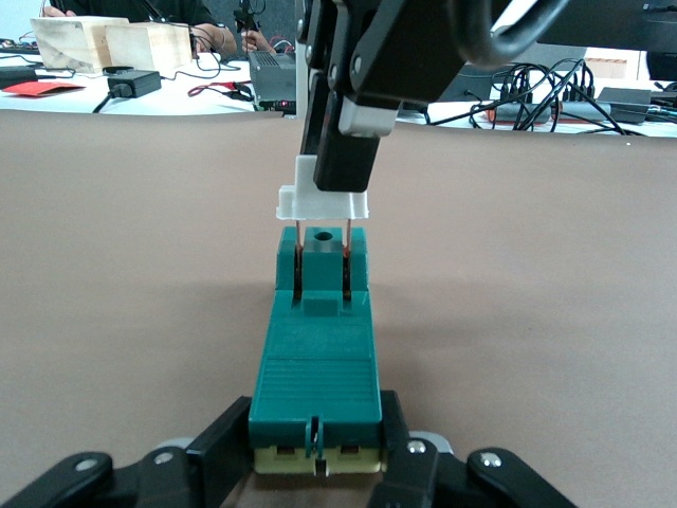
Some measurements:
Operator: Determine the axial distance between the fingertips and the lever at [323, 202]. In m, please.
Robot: 0.010 meters.
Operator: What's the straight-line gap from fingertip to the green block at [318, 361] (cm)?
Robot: 3.3 centimeters.
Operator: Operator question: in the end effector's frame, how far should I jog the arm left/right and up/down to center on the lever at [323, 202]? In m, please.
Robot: Right by 0.003 meters; up by 0.084 meters.
